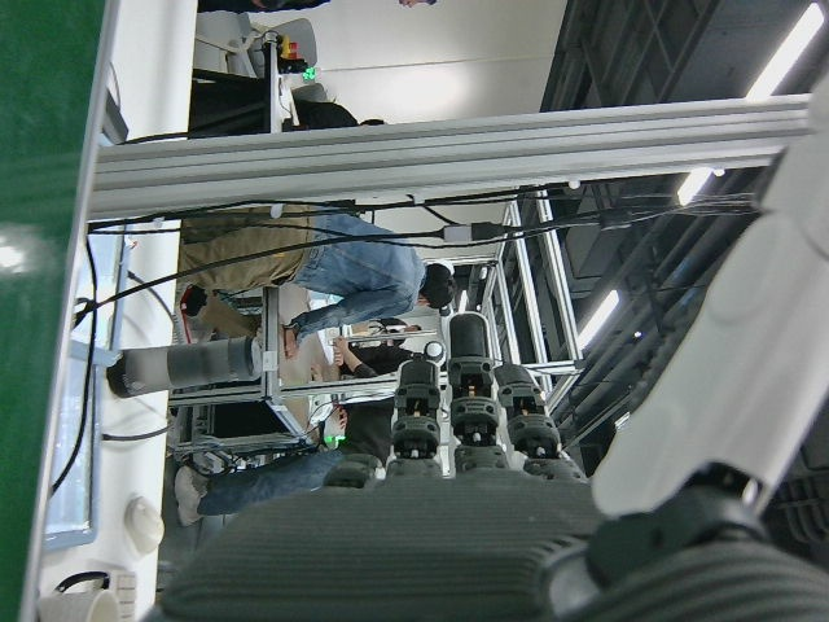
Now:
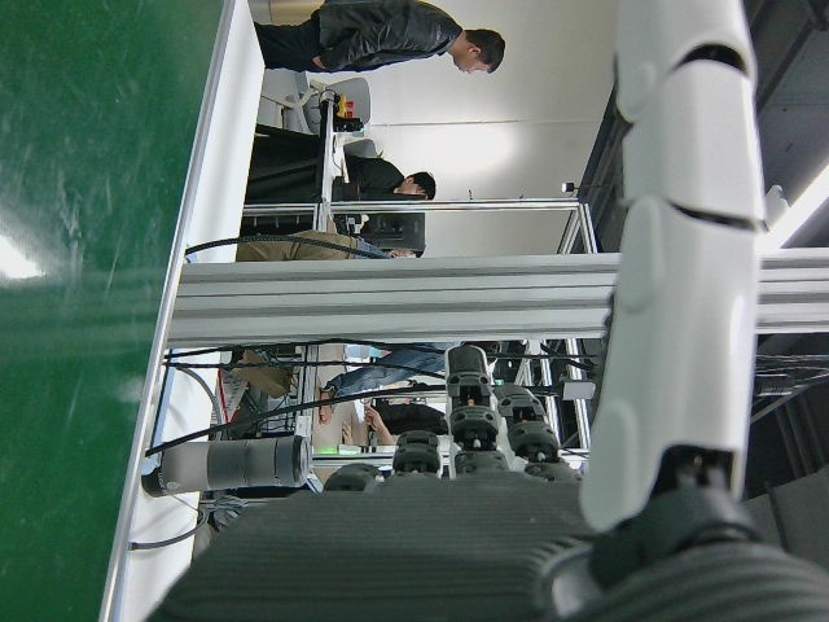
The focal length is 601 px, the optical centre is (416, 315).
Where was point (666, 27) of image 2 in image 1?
out of view
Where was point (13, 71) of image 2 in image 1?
out of view
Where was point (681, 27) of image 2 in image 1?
out of view
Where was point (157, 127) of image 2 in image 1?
out of view
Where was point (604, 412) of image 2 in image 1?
on the gripper
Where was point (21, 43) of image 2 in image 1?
out of view
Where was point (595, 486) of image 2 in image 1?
on the gripper
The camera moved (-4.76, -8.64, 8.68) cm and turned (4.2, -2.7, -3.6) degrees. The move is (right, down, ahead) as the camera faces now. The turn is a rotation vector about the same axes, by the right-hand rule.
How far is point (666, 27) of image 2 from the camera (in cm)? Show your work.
In image 1: out of view, so can't triangulate
Depth by eye ≈ 7.3 cm
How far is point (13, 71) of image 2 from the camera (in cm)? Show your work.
In image 1: out of view, so can't triangulate
Depth by eye ≈ 18.4 cm
